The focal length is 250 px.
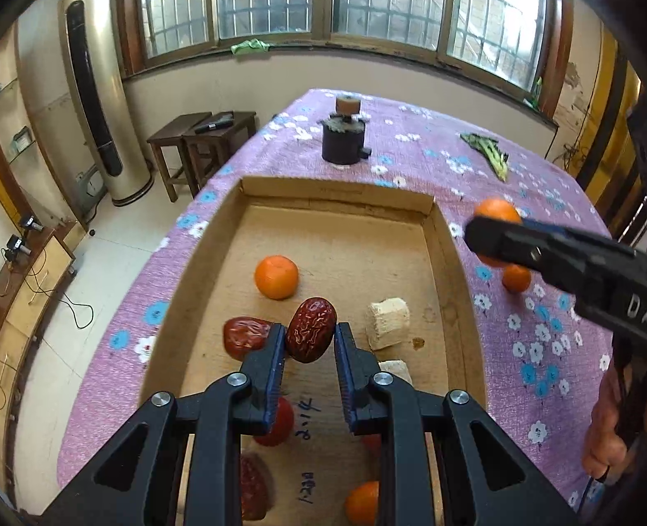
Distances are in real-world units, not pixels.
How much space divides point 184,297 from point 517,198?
0.487 meters

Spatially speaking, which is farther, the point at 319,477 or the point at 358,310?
the point at 358,310

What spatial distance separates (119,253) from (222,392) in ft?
5.194

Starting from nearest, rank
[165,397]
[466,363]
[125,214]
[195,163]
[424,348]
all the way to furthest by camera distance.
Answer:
[165,397] → [466,363] → [424,348] → [195,163] → [125,214]

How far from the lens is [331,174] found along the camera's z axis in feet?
1.017

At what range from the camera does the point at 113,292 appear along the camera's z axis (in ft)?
3.238

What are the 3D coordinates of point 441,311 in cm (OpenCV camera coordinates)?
(10.1, 4.1, 20.0)

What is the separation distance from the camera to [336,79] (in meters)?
1.038

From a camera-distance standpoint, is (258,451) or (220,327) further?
(220,327)

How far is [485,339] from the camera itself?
0.604 ft

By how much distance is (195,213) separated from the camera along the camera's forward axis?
0.813ft

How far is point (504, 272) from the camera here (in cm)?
21.8

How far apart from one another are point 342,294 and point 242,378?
13.3 centimetres

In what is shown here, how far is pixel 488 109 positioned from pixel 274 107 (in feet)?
3.845

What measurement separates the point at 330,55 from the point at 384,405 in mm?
1374

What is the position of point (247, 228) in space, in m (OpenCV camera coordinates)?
(-0.074, -0.034, 0.239)

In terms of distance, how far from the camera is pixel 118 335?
154mm

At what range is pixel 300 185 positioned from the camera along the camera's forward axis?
0.793ft

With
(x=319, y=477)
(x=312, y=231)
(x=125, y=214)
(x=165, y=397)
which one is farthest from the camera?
(x=125, y=214)

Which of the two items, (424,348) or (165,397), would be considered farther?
(424,348)

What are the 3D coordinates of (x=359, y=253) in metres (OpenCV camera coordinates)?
(0.032, -0.008, 0.230)

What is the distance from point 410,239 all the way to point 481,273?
3.44 inches

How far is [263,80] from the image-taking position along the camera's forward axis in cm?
108.7
